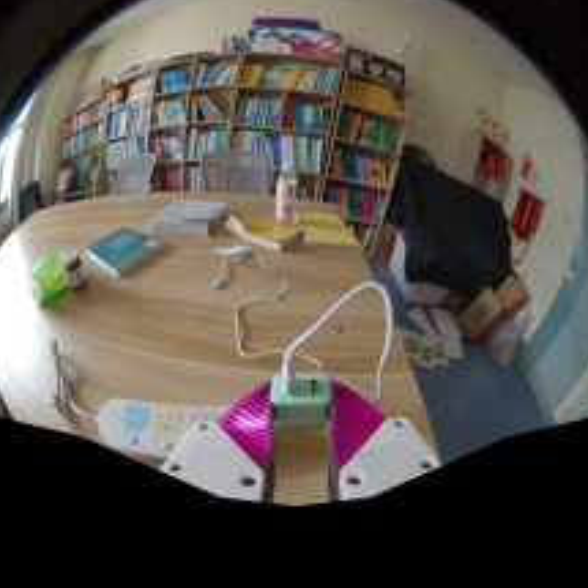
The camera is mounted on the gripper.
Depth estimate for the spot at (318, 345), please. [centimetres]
41 cm
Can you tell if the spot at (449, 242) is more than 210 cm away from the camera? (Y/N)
N
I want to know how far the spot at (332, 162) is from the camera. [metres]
1.78 m
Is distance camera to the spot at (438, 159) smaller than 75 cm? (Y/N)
N
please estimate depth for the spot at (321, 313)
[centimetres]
48 cm
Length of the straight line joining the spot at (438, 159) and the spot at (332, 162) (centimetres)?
114 cm
